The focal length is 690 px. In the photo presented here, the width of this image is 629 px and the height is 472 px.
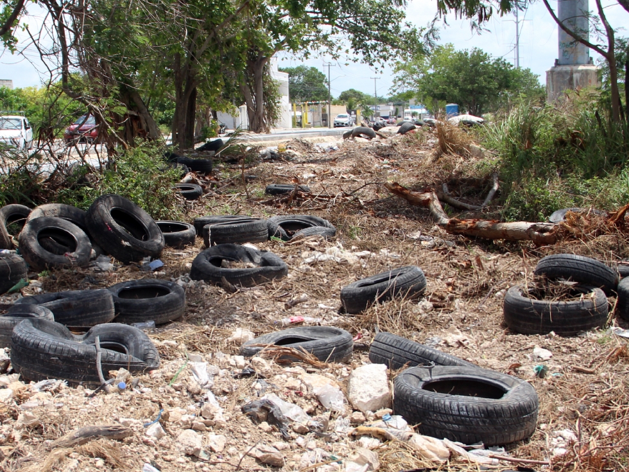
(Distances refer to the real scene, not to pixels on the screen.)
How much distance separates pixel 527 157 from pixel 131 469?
8.86m

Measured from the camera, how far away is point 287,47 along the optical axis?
19.3m

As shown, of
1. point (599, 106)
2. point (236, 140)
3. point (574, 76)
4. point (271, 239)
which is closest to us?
point (271, 239)

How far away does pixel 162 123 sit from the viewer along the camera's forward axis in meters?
35.3

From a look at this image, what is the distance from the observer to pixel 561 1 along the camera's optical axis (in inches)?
473

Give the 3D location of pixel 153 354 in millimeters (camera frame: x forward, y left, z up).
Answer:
(4687, 1103, -810)

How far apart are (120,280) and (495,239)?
14.9ft

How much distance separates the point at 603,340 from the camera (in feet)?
17.9

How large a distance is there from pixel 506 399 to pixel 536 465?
52 cm

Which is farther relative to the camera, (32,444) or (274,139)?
(274,139)

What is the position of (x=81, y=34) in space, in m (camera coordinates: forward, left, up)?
(8.92, 3.03, 2.61)

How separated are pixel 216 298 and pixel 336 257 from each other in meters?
1.89

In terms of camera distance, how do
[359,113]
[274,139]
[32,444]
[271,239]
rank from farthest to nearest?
[359,113] > [274,139] > [271,239] > [32,444]

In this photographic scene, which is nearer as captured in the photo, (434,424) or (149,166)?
(434,424)

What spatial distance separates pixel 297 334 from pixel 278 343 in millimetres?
174

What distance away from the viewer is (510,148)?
11.0 meters

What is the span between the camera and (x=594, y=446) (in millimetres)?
3576

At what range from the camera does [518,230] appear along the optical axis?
815 centimetres

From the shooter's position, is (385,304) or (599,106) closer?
(385,304)

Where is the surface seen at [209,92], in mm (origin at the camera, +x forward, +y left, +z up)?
(18228, 2785, 3810)

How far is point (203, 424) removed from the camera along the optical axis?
3.82 metres

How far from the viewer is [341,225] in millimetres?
9950

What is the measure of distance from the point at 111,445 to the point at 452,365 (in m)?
2.28
